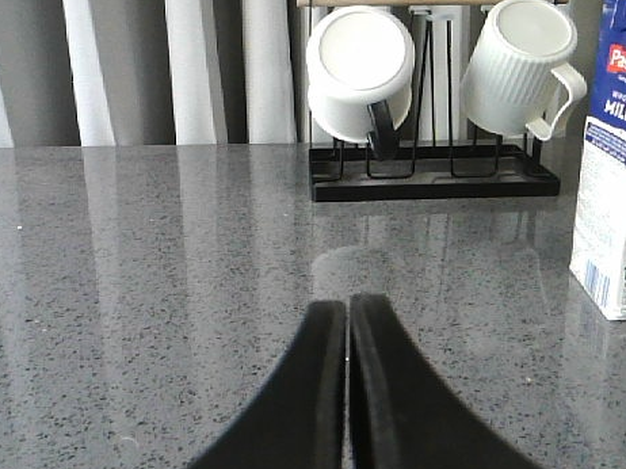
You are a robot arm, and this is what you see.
(1) Using only one horizontal arrow key, which one, left or right, walks a crosshair from the cup onto the white mug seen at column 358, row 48?
Solution: left
(2) If you're looking at the cup in the image and want to look at the white mug next, which way do you shift your gaze, right or left?
Solution: left
